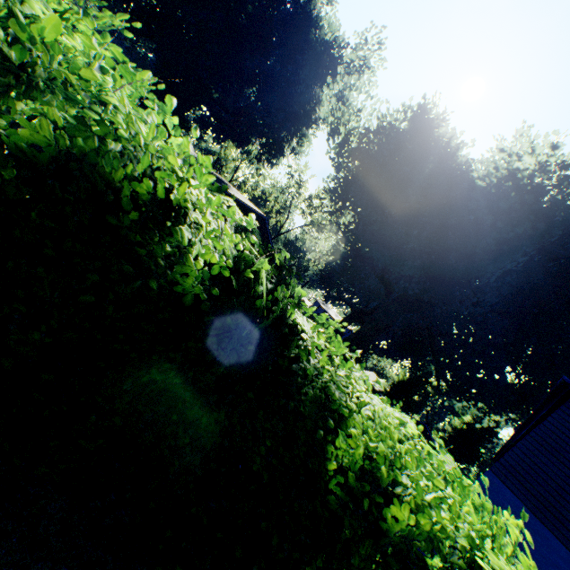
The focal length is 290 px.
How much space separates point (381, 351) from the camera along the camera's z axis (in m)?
56.1

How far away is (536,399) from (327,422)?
27829mm

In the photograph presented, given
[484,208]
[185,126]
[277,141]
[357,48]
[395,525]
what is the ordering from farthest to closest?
[277,141], [185,126], [357,48], [484,208], [395,525]

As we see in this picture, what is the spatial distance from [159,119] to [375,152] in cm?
2168

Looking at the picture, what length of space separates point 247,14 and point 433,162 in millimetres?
25495

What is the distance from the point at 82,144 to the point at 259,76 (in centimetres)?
3593

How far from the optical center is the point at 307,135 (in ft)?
91.6

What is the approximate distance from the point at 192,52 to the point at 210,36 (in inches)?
156

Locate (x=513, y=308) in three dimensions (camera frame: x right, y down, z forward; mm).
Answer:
(11888, 1230, 14946)

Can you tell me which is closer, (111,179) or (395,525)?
(111,179)

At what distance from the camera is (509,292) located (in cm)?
1616

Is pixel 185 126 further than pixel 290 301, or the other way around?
pixel 185 126

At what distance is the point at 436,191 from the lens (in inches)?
641

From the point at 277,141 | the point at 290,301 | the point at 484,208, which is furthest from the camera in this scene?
the point at 277,141

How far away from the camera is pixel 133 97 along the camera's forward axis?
3.81 ft

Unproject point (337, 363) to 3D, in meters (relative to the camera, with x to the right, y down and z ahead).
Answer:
(0.41, 0.62, 2.27)

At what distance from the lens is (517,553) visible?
178 centimetres

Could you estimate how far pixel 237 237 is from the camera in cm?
168

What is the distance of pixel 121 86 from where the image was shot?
111 centimetres

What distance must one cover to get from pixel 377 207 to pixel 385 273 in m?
7.86

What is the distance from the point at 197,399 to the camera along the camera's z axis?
2.31 m

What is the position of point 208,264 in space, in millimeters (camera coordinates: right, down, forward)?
(-476, -127, 1796)

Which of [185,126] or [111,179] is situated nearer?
[111,179]
